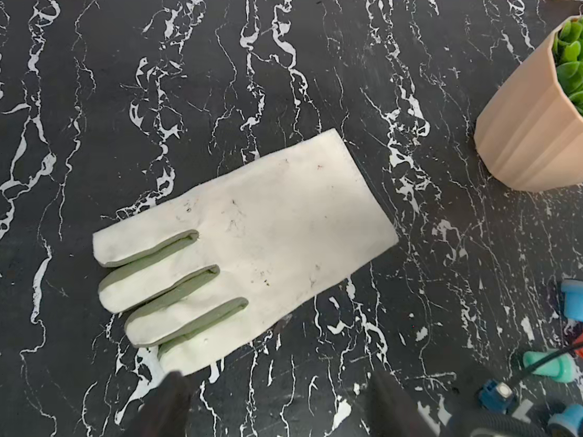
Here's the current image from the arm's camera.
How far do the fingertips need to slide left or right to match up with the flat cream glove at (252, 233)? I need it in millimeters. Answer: Left: 27 mm.
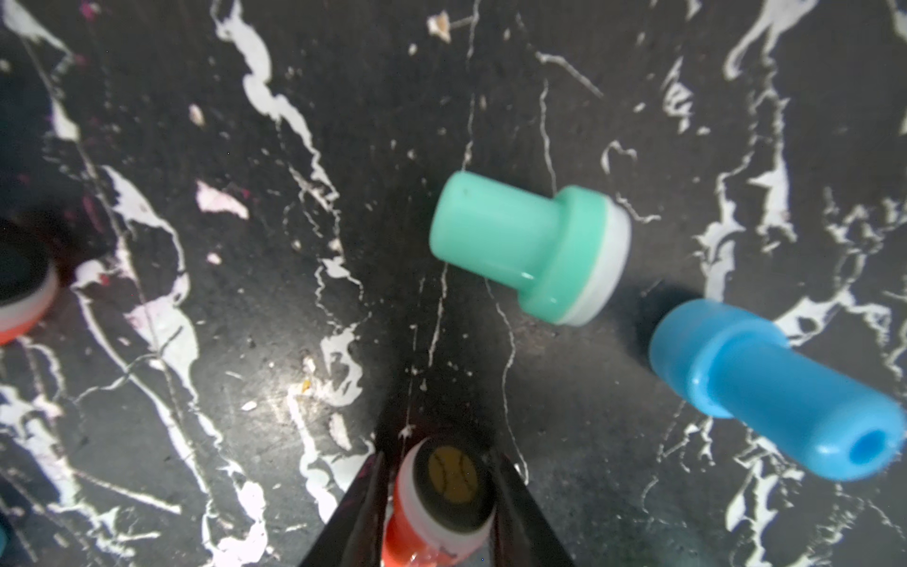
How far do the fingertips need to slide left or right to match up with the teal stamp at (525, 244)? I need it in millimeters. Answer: Right: 15 mm.
